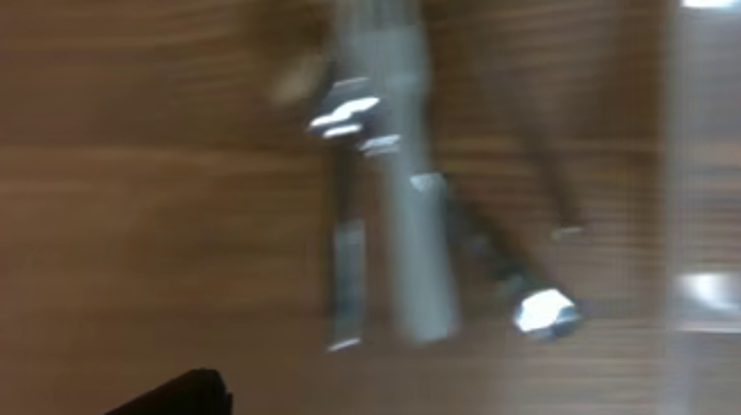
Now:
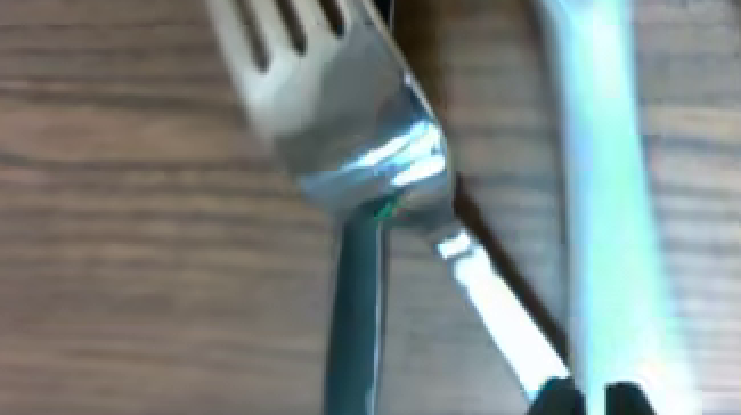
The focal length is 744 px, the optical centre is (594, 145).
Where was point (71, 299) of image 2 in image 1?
[214, 244]
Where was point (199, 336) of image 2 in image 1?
[271, 262]
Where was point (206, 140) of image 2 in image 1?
[282, 161]
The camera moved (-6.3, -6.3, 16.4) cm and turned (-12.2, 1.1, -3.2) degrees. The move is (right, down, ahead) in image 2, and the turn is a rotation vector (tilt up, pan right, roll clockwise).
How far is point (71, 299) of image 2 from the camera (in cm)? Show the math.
Same point in image 1: (214, 244)
Lens distortion: small
Corrected for the turn = (214, 244) rotated by (12.2, -1.1, 3.2) degrees = (196, 63)
Disparity in y = 63 - 299 = -236 px
Pixels from centre = 63 - 145 = -82 px
Depth = (focal length * move down - pixels from centre * move ahead) / disparity = (744 * (-6.3) - (-82) * 16.4) / (-236) = (-4687.2 - (-1344.8)) / (-236) = -3342.4 / (-236) = 14.2 cm
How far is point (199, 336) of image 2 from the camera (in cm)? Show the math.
Same point in image 1: (271, 262)
Lens distortion: small
Corrected for the turn = (271, 262) rotated by (12.2, -1.1, 3.2) degrees = (255, 84)
Disparity in y = 84 - 336 = -252 px
Pixels from centre = 84 - 145 = -61 px
Depth = (focal length * move down - pixels from centre * move ahead) / disparity = (744 * (-6.3) - (-61) * 16.4) / (-252) = (-4687.2 - (-1000.4)) / (-252) = -3686.8 / (-252) = 14.6 cm
